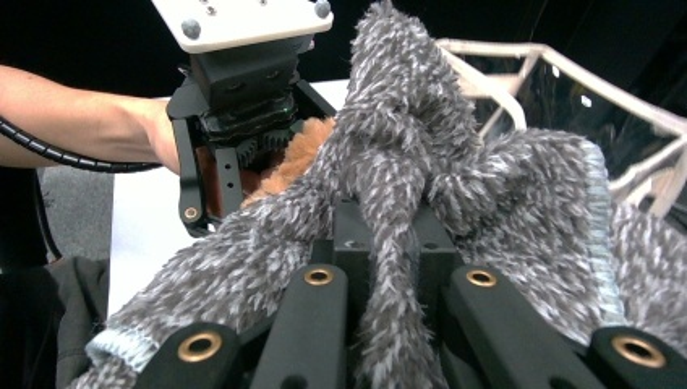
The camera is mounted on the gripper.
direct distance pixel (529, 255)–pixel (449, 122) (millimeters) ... 41
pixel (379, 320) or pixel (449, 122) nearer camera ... pixel (379, 320)
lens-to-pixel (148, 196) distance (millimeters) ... 436
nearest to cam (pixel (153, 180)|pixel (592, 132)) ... pixel (592, 132)
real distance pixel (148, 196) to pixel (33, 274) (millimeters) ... 188
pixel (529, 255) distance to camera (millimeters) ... 92
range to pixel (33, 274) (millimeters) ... 451
